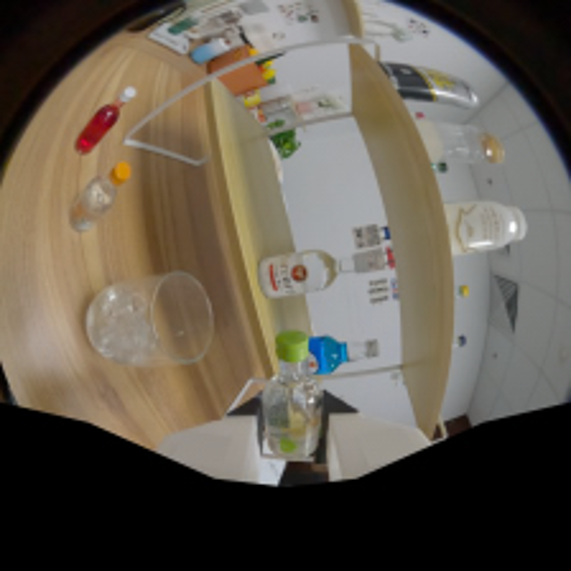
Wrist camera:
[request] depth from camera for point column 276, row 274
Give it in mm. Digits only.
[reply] 195
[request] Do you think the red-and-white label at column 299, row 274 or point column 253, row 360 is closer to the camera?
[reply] red-and-white label at column 299, row 274
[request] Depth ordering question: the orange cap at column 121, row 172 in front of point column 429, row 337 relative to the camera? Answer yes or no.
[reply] yes
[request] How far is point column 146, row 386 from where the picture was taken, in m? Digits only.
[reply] 0.21
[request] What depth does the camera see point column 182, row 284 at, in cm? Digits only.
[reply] 15
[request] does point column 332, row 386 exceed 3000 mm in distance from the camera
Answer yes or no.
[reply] no
